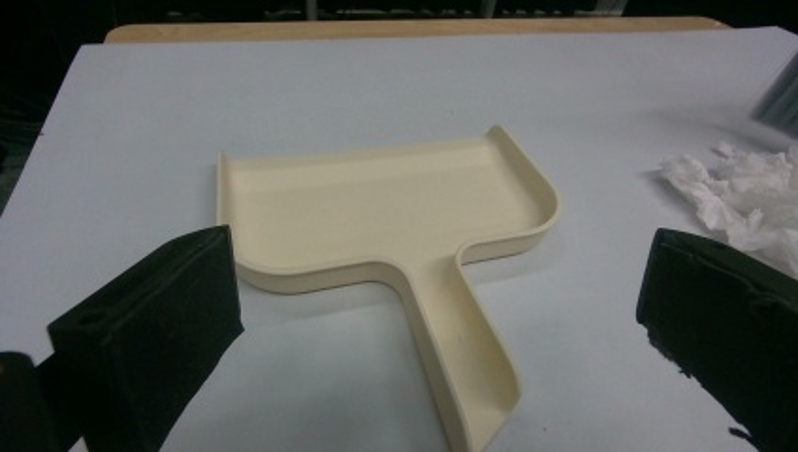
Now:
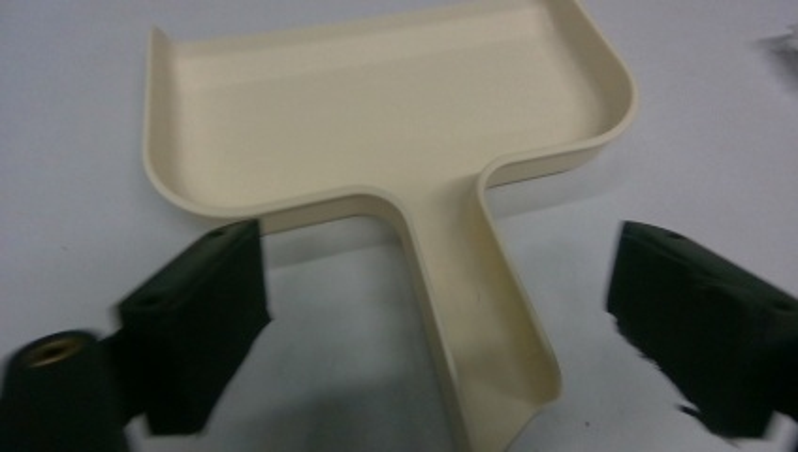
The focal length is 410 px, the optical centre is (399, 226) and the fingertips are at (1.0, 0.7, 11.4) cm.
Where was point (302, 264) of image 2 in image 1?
[328, 315]
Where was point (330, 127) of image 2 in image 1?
[347, 218]
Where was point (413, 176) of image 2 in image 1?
[409, 252]
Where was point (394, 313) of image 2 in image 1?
[397, 352]
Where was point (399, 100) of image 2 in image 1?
[397, 202]
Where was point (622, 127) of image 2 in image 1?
[552, 221]
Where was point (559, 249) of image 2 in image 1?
[517, 306]
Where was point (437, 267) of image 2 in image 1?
[430, 317]
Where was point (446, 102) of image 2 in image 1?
[431, 204]
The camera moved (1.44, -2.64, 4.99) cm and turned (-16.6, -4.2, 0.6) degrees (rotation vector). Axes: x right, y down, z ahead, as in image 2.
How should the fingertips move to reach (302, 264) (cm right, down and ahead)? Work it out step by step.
In image 1: (328, 315)
Lens distortion: small
With the camera's turn undone = (328, 315) rotated by (16.6, 4.2, -0.6) degrees = (360, 195)
Parallax in y = 195 - 264 = -69 px
Pixels from centre = 195 - 226 = -31 px
Depth = (focal length * move down - pixels from centre * move ahead) / parallax = (410 * (-2.64) - (-31) * 4.99) / (-69) = (-1082.4 - (-154.69)) / (-69) = -927.71 / (-69) = 13.4 cm
Right of the camera = (x - centre x) * depth / focal length = (302 - 399) * 13.4 / 410 = -3.2 cm
Down from the camera = (y - centre y) * depth / focal length = (264 - 226) * 13.4 / 410 = 1.2 cm
Offset = (right, down, depth) - fingertips = (-3.2, 1.2, 13.4) - (1.0, 0.7, 11.4) = (-4.2, 0.5, 2.0) cm
Would closing now pinch that exact spot? no
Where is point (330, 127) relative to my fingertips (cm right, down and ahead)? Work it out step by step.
In image 1: (347, 218)
Lens distortion: small
With the camera's turn undone = (347, 218) rotated by (16.6, 4.2, -0.6) degrees = (375, 96)
Parallax in x = 375 - 330 = 45 px
Pixels from centre = 375 - 399 = -24 px
Depth = (focal length * move right - pixels from centre * move ahead) / parallax = (410 * 1.44 - (-24) * 4.99) / 45 = (590.4 - (-119.76)) / 45 = 710.16 / 45 = 15.8 cm
Right of the camera = (x - centre x) * depth / focal length = (330 - 399) * 15.8 / 410 = -2.7 cm
Down from the camera = (y - centre y) * depth / focal length = (127 - 226) * 15.8 / 410 = -3.8 cm
Offset = (right, down, depth) - fingertips = (-2.7, -3.8, 15.8) - (1.0, 0.7, 11.4) = (-3.7, -4.5, 4.4) cm
Would closing now pinch that exact spot? no
